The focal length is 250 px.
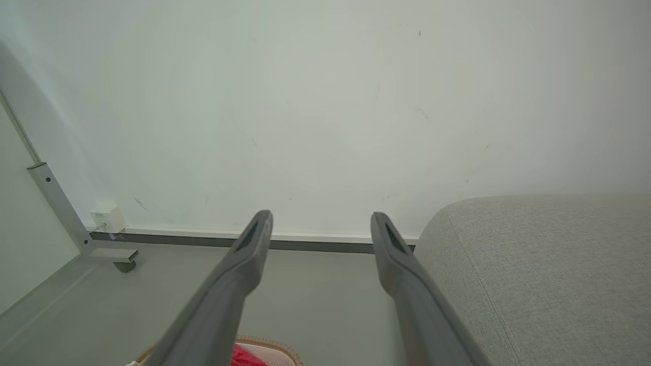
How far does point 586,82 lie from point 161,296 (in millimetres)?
1182

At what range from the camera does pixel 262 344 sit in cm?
42.4

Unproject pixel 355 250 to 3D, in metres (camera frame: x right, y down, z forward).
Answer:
(0.098, 0.154, 0.802)

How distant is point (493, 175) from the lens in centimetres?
61.6

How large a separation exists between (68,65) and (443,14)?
955mm

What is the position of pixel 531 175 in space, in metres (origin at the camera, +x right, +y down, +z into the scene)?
(0.515, -0.069, 0.599)

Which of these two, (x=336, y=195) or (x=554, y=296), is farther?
(x=336, y=195)

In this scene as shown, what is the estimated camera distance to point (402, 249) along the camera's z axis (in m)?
0.085

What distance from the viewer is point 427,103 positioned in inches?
21.97

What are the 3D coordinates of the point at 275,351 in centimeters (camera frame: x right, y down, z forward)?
(-8.4, 25.5, 41.8)

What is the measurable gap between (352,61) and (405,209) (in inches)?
16.04

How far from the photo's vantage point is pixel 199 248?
894 millimetres

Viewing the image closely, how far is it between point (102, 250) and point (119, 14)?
695mm

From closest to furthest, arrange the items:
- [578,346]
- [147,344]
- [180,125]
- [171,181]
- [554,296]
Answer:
[578,346], [554,296], [147,344], [180,125], [171,181]

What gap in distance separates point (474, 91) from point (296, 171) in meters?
0.467

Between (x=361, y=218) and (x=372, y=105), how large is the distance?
32.2cm

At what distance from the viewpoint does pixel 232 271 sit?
3.02 inches

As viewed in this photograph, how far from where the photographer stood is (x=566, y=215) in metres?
0.314

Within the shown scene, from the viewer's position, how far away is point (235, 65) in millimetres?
581

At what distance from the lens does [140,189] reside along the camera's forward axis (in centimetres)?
81.8

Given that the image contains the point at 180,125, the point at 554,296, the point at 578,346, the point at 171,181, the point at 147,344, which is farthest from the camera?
the point at 171,181

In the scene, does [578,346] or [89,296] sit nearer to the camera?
[578,346]

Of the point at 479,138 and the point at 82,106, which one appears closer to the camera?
the point at 479,138
